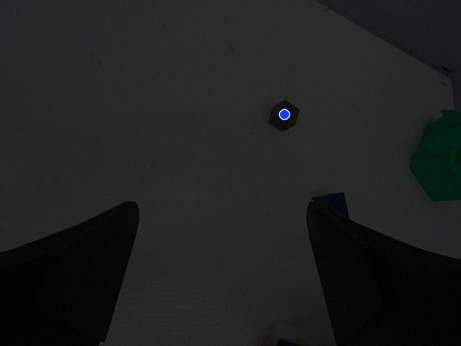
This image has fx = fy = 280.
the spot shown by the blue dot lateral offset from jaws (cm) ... right by 7.9
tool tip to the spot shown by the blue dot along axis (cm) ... 24.4
